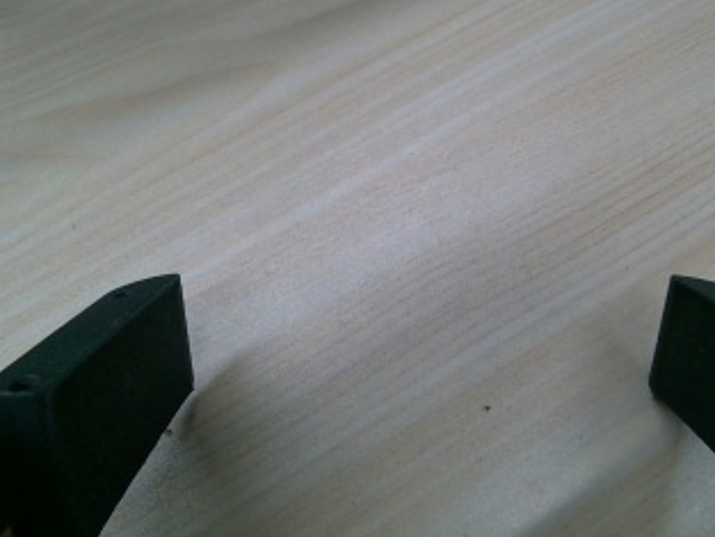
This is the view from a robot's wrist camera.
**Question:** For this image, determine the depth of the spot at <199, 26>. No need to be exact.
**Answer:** 241 millimetres

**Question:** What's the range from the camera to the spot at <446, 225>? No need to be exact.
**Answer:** 179 millimetres

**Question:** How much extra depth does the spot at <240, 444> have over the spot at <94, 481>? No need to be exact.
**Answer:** 67 millimetres

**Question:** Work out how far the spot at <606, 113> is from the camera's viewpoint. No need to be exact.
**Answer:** 199 millimetres

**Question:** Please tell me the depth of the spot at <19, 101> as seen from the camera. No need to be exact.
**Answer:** 224 millimetres

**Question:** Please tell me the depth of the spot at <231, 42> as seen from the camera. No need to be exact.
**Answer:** 233 millimetres

